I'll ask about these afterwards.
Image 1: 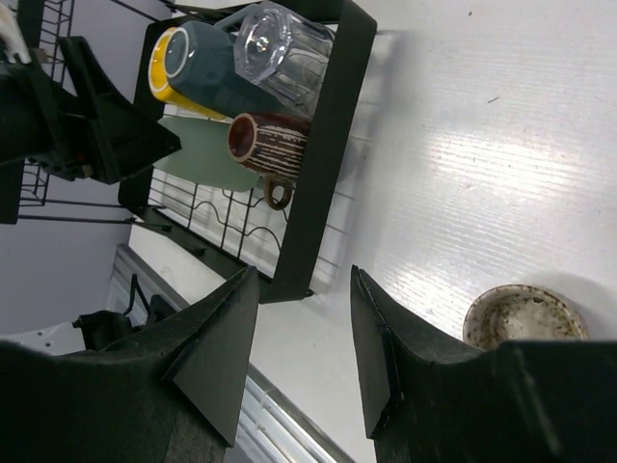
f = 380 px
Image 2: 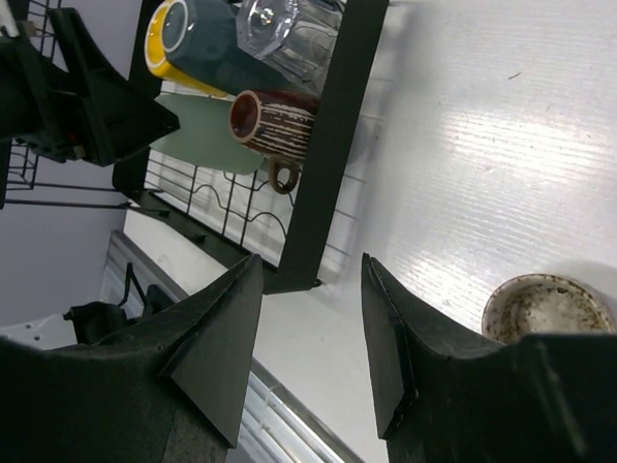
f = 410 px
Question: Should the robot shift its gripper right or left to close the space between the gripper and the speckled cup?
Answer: right

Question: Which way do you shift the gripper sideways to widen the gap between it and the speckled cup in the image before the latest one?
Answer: left

